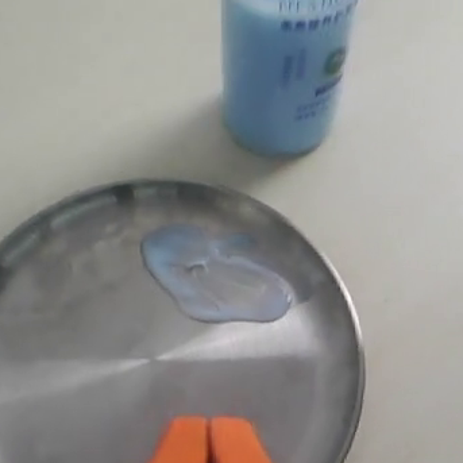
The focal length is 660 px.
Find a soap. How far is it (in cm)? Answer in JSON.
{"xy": [218, 274], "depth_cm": 44.7}
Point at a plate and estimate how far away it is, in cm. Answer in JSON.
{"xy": [49, 378], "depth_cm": 41.8}
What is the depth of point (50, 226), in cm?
46.3
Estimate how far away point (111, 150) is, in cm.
51.2
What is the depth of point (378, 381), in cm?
41.4
